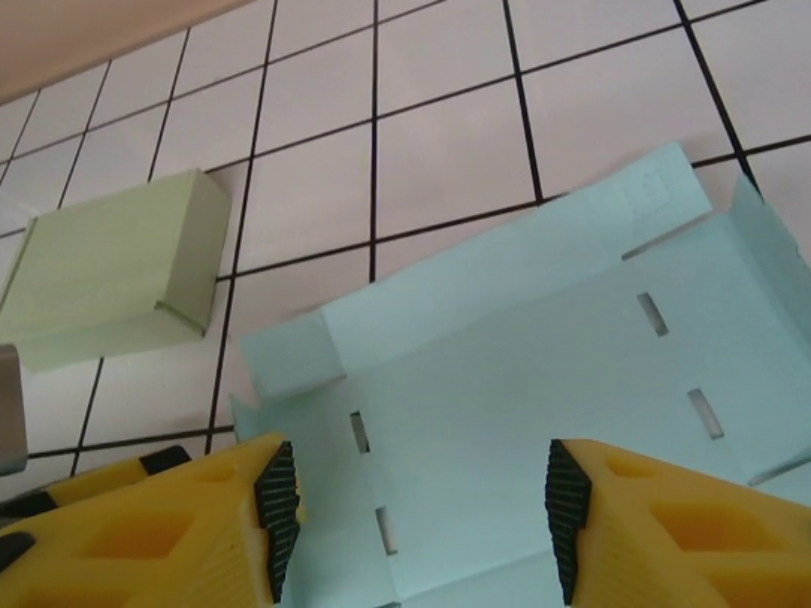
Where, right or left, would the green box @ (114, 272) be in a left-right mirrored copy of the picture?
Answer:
Right.
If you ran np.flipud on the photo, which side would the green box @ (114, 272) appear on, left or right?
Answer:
Left.
